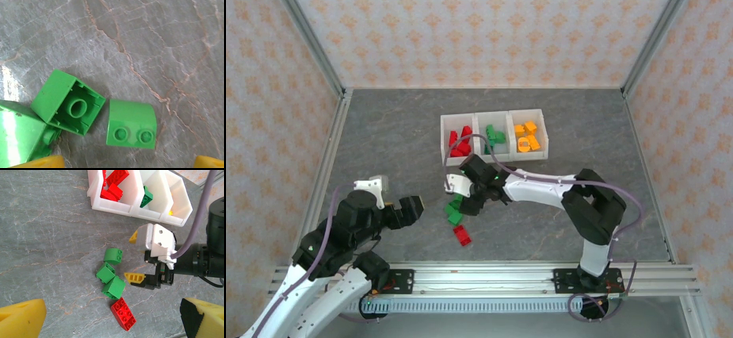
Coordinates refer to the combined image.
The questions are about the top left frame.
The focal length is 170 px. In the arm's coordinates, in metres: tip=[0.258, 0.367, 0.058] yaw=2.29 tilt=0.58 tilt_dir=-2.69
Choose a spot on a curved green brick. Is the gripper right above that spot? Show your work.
Curved green brick: at (131, 124)
Spot straight below the gripper: (120, 150)
Offset right in the picture ≈ 0.003 m
Offset up in the picture ≈ 0.021 m
Picture right, in the arm's axes = (cos(yaw), sin(yaw)) = (cos(2.29), sin(2.29)) = (-0.659, 0.752)
Picture up, in the arm's axes = (-sin(yaw), cos(yaw)) = (-0.752, -0.659)
Move = offset right * picture right + offset up * picture up = 0.003 * (-0.659, 0.752) + 0.021 * (-0.752, -0.659) = (-0.018, -0.012) m
New position = tip + move = (0.258, 0.367) + (-0.018, -0.012) = (0.240, 0.355) m
Distance to move = sqrt((-0.018)^2 + (-0.012)^2) = 0.022 m
Lined up (within 0.02 m)? 0.022 >= 0.02, so no
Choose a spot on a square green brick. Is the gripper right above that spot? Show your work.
Square green brick: at (67, 102)
Spot straight below the gripper: (120, 150)
Offset right in the picture ≈ -0.037 m
Offset up in the picture ≈ 0.035 m
Picture right, in the arm's axes = (cos(yaw), sin(yaw)) = (cos(2.29), sin(2.29)) = (-0.659, 0.752)
Picture up, in the arm's axes = (-sin(yaw), cos(yaw)) = (-0.752, -0.659)
Move = offset right * picture right + offset up * picture up = -0.037 * (-0.659, 0.752) + 0.035 * (-0.752, -0.659) = (-0.002, -0.051) m
New position = tip + move = (0.258, 0.367) + (-0.002, -0.051) = (0.256, 0.316) m
Distance to move = sqrt((-0.002)^2 + (-0.051)^2) = 0.051 m
Lined up (within 0.02 m)? 0.051 >= 0.02, so no
